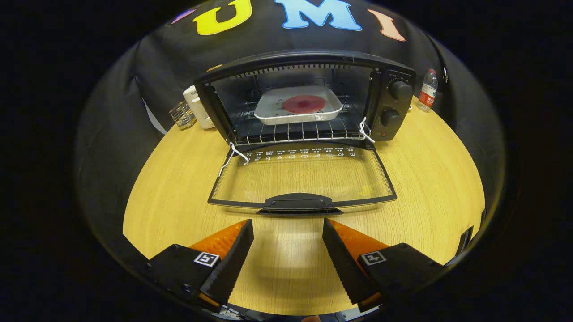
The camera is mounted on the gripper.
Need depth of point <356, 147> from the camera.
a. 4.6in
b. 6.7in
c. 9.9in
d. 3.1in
c.
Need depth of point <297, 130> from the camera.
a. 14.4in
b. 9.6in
b.
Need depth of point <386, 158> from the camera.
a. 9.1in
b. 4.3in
a.
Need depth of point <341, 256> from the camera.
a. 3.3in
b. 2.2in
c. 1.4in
a.
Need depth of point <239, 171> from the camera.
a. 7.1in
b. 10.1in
b.
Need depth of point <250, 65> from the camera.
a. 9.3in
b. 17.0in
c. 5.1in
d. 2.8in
c.
